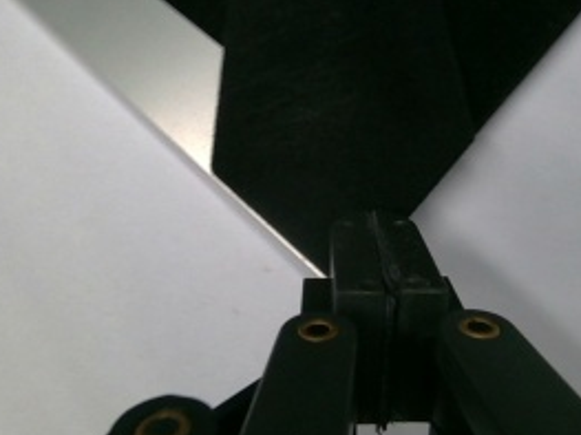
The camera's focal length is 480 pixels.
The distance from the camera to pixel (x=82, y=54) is 0.157 m.
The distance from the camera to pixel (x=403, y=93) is 0.104 m.
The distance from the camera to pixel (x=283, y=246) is 0.114 m.
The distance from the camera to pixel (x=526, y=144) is 0.110 m.
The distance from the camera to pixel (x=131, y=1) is 0.155 m.
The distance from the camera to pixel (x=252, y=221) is 0.121 m.
